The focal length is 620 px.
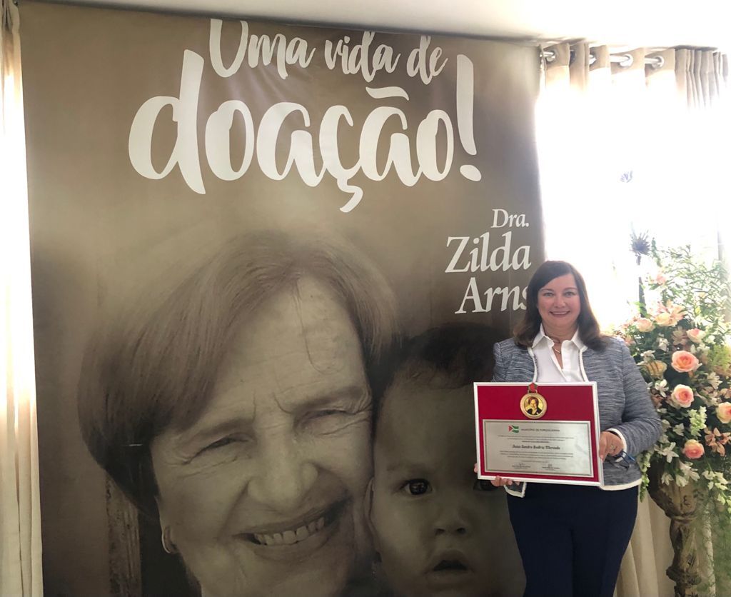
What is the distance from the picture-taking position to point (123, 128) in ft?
7.47

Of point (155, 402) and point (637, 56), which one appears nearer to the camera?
point (155, 402)

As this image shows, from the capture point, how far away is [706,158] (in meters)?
2.83

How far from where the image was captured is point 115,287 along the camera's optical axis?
2244mm

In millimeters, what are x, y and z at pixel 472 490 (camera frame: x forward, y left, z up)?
(2518, -434, -777)

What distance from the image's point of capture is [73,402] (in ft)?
7.19

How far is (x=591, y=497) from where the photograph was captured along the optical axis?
195 centimetres

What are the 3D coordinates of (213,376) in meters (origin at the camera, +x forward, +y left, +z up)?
(2.29, 0.56, -0.29)

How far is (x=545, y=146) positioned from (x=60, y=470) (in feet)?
7.54

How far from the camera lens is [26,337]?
223 centimetres

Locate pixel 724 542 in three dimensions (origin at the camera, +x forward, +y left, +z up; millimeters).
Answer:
(2350, -1352, -919)

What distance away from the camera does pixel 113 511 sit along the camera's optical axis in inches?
87.4

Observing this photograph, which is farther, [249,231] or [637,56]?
[637,56]

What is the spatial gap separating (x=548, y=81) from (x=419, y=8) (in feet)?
2.27

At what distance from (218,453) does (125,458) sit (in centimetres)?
32

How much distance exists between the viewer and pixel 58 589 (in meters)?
2.17

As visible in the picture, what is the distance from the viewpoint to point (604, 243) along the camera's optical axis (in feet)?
8.90

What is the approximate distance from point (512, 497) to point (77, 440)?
4.99ft

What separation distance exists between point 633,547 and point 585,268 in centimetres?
118

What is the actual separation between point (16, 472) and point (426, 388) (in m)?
1.52

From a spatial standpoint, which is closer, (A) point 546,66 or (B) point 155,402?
(B) point 155,402
